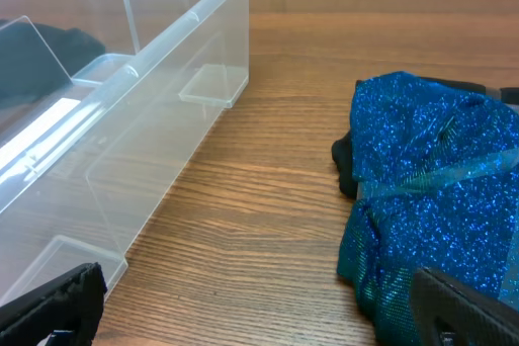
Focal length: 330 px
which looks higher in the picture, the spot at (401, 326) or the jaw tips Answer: the jaw tips
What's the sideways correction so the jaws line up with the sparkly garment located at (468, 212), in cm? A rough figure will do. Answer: right: 11
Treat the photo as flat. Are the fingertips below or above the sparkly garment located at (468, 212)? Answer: below
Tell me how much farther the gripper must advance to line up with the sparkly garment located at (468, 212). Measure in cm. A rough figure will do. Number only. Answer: 8
